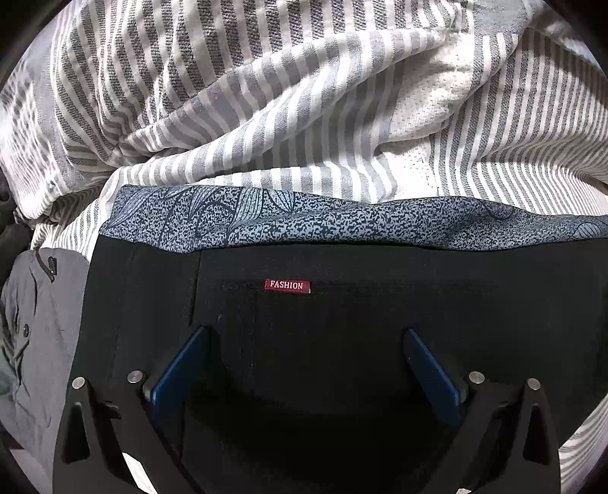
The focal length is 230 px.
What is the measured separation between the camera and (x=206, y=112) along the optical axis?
0.482ft

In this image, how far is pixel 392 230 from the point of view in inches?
5.42

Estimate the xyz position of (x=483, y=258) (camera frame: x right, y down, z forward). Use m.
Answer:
(0.128, 0.002, 0.137)

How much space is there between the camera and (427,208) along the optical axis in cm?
13.4

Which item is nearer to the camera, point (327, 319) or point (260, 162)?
point (327, 319)

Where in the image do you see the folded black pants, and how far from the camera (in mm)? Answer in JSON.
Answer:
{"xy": [342, 342], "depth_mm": 114}

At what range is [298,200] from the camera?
150 millimetres

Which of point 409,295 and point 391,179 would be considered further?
point 391,179

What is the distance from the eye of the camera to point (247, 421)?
0.091 meters

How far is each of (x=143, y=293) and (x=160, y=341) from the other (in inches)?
1.48

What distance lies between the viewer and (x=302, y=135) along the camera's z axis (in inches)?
6.30

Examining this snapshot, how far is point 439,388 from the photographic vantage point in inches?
2.62

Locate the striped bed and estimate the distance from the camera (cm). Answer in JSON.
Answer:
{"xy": [285, 114], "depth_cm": 13.9}

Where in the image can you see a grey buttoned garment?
[34,323]

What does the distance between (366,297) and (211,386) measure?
9.7cm

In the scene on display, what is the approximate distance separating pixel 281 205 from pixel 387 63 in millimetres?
119

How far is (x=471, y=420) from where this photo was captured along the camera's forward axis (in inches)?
1.65

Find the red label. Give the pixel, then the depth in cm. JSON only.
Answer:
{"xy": [287, 286], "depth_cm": 12.8}

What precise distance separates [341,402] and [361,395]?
11 mm

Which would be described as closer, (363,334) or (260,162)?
(363,334)

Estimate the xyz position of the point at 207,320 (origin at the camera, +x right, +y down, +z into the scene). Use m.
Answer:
(-0.055, 0.035, 0.117)

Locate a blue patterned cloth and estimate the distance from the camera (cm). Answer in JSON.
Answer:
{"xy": [304, 220], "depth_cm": 14.1}
